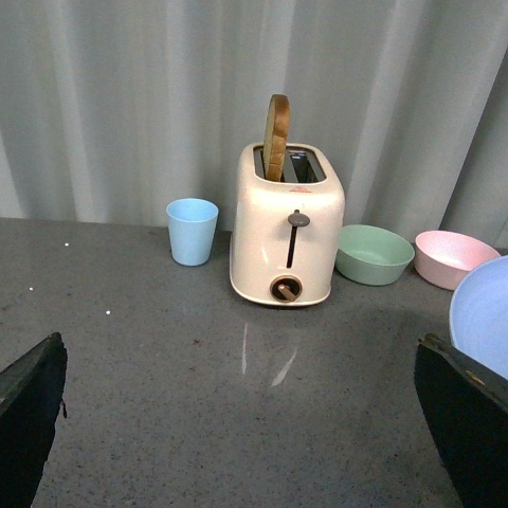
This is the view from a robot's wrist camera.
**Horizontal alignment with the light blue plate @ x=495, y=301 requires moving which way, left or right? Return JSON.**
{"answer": "right"}

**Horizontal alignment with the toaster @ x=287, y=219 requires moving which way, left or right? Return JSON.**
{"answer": "right"}

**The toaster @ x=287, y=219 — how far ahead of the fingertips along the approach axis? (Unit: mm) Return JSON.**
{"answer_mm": 362}

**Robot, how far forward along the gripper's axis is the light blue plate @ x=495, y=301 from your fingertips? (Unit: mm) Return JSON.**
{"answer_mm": 219}

